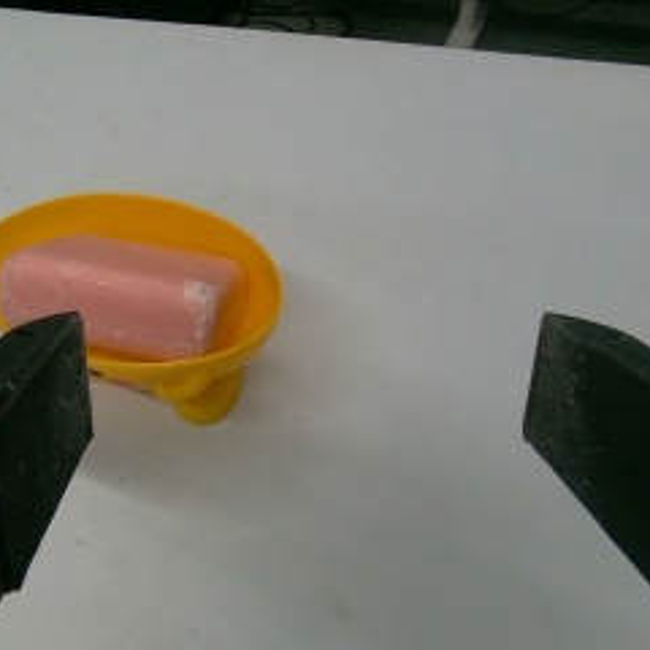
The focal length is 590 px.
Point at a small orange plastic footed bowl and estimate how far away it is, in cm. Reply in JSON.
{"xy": [193, 383], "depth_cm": 19.8}
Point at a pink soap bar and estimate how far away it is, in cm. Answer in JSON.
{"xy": [150, 291], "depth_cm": 18.8}
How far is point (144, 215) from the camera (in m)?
0.240
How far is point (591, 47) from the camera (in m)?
1.452
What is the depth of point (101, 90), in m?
0.386
